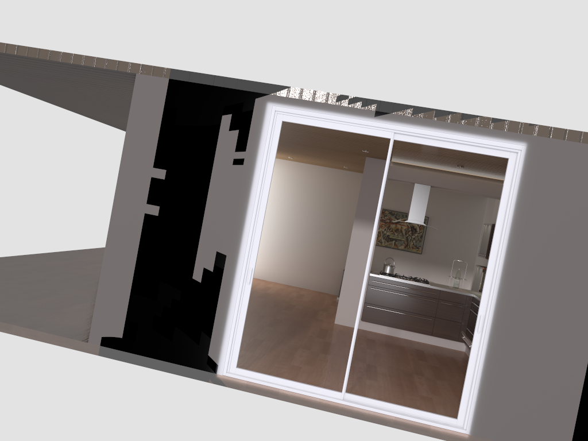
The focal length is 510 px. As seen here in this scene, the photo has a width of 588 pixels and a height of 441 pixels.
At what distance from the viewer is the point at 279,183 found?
11.3m

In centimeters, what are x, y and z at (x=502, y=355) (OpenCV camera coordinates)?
(183, 118, 448)

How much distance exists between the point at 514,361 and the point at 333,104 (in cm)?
279

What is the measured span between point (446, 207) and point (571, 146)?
6.40 meters

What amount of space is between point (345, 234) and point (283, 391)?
6535mm

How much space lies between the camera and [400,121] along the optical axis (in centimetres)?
461

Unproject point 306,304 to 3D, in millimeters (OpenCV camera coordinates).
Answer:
(236, 1539, 9316)

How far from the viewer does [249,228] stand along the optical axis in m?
4.81

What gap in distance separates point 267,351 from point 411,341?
2892 mm

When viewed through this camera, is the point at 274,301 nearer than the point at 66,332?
No

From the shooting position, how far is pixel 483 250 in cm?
878

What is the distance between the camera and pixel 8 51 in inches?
204

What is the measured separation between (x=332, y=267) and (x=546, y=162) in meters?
6.96

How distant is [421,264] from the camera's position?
10806 mm

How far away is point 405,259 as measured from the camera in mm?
10859

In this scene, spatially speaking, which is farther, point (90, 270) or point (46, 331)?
point (90, 270)

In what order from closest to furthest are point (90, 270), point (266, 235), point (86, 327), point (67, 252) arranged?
point (86, 327) → point (90, 270) → point (67, 252) → point (266, 235)

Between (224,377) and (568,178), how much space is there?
141 inches

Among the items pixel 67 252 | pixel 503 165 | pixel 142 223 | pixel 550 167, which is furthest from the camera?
pixel 67 252

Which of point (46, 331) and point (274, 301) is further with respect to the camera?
point (274, 301)

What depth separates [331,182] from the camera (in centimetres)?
1109

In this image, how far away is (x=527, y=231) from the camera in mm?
4452

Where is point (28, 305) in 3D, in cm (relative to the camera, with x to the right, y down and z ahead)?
(-310, 99, 594)
